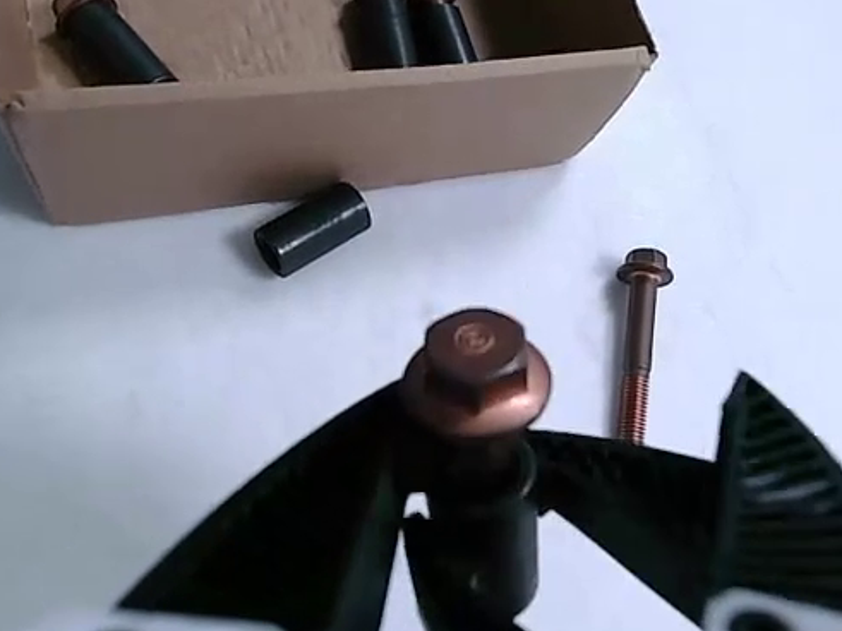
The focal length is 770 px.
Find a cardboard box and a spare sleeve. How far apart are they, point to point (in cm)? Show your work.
Cardboard box: pixel (331, 134), depth ≈ 23.1 cm
Spare sleeve: pixel (311, 230), depth ≈ 24.4 cm
Difference across the image ≈ 2.9 cm
Depth difference = 24.4 - 23.1 = 1.3 cm
Total distance = √(difference across the image² + depth difference²) = √(2.9² + 1.3²) = 3.2 cm
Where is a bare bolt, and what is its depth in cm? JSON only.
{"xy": [640, 348], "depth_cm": 27.1}
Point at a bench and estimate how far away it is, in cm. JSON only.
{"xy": [829, 203], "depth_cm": 33.9}
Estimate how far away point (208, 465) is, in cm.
22.2
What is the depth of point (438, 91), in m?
0.23
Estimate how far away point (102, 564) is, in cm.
20.4
